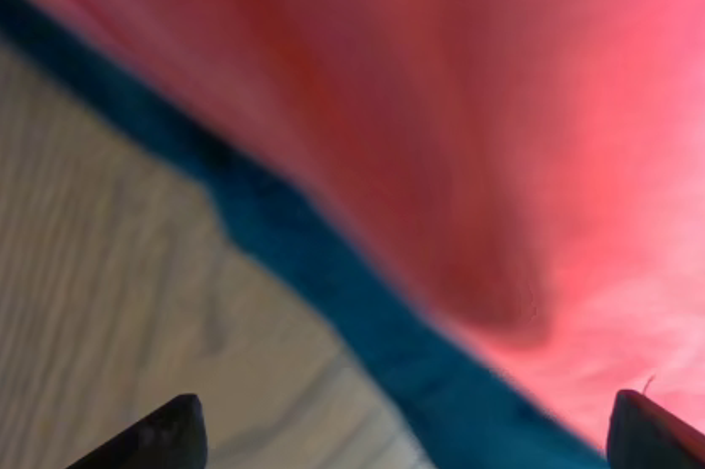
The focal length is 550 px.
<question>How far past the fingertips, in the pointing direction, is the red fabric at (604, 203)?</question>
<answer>3.3cm</answer>
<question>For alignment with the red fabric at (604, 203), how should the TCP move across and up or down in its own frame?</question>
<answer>right: 4.1cm and up: 3.1cm</answer>
